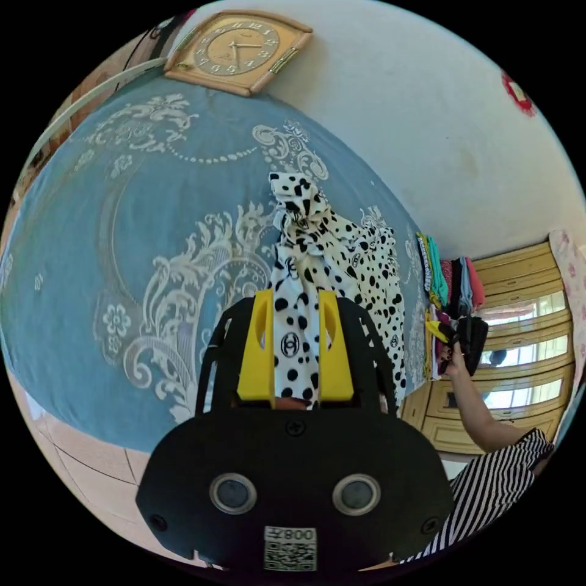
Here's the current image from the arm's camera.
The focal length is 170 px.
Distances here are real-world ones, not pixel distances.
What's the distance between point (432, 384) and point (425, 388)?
Best guess: 10.1cm.
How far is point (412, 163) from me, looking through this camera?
It's about 64.1cm away.
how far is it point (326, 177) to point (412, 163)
Around 67.7cm, point to point.
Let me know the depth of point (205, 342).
Approximately 23.2cm.
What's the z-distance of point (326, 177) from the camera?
About 48.2cm from the camera.
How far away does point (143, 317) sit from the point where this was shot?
Estimated at 18.6cm.
